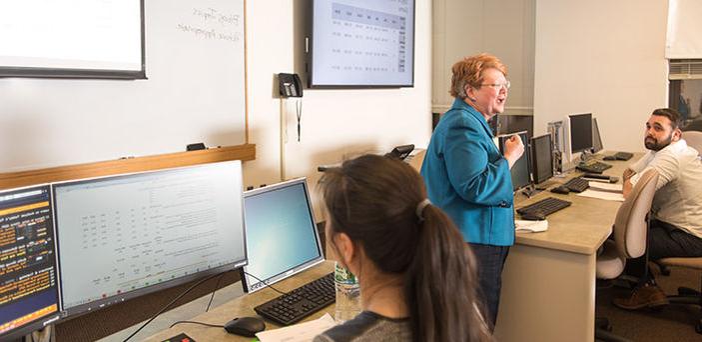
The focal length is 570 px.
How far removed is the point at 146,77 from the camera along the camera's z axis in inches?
88.9

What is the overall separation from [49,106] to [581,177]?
3.31 m

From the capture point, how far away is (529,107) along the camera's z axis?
5480mm

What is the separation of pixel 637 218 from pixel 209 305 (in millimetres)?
2056

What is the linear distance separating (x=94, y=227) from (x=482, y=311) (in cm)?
95

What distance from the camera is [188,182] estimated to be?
1.43 m

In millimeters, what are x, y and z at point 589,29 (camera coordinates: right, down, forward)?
(2126, -1259, 5090)

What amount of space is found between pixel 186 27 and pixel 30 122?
0.77m

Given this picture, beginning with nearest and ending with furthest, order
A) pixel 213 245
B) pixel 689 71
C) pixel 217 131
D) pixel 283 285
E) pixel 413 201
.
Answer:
pixel 413 201, pixel 213 245, pixel 283 285, pixel 217 131, pixel 689 71

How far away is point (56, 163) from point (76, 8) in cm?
55

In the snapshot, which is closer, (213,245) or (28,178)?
(213,245)

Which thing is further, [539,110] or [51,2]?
[539,110]

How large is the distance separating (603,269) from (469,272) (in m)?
2.20

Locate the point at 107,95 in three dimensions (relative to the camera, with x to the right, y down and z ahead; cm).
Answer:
(-92, -28, 215)

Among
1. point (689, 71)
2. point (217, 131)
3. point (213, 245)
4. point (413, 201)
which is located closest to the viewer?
point (413, 201)

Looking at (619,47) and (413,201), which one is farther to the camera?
(619,47)

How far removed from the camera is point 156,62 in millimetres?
2311

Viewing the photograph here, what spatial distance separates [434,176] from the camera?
2295mm

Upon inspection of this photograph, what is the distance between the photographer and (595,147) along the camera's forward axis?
15.9 ft

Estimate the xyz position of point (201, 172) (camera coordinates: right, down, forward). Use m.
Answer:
(-0.38, 0.00, 1.46)

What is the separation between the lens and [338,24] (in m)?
3.33

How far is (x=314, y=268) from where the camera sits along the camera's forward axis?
2.01m

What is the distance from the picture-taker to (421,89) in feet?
14.7
